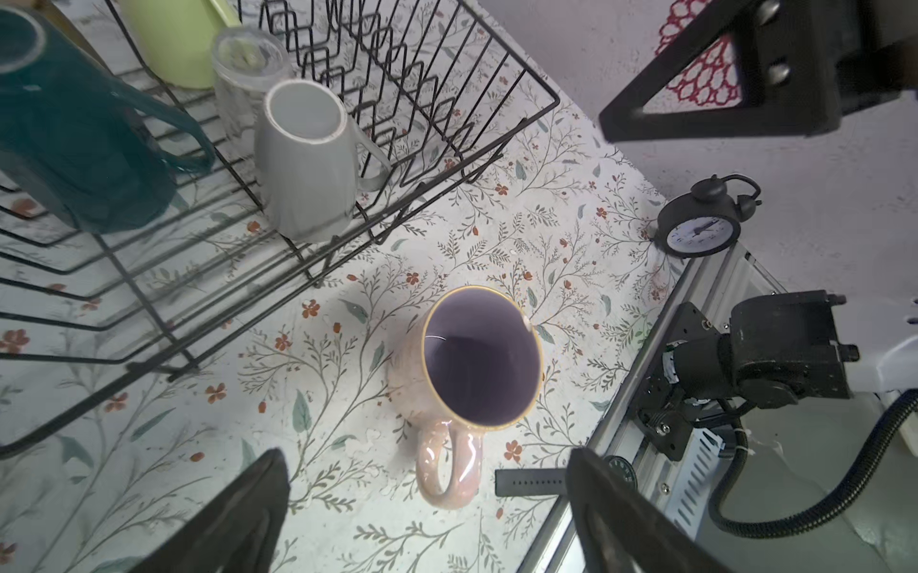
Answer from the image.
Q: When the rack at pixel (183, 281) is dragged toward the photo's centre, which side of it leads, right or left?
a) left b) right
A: b
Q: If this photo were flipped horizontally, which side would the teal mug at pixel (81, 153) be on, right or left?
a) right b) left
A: a
